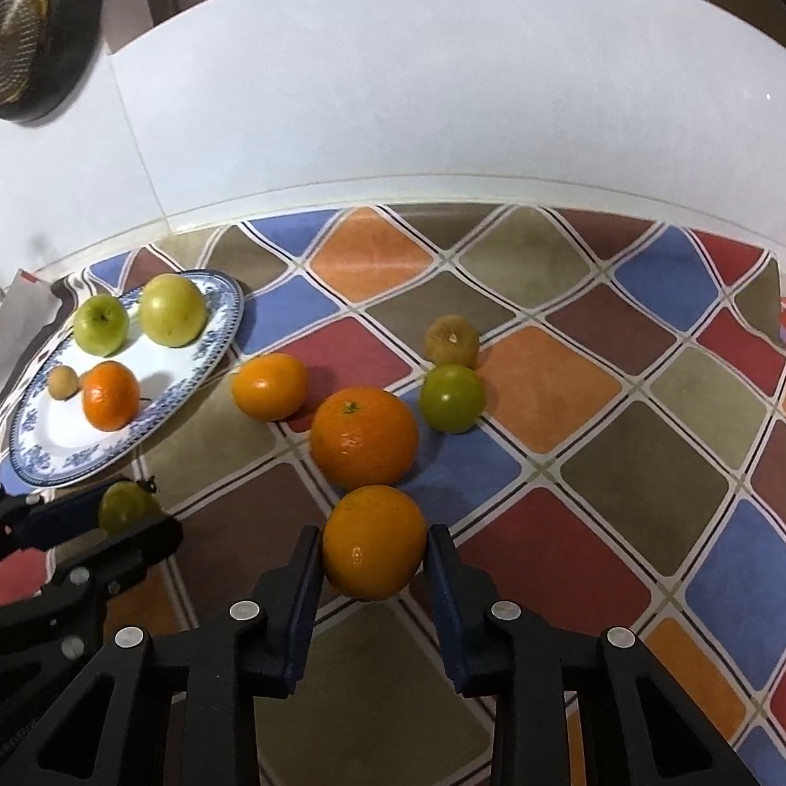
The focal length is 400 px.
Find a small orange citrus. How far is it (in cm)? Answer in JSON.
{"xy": [373, 537], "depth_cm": 10.4}
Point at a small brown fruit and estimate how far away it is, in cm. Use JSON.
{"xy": [451, 337], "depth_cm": 17.8}
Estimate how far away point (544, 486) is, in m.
0.147
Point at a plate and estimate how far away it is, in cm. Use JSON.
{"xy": [53, 447], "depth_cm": 20.1}
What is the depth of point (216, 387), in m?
0.212
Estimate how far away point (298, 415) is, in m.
0.191
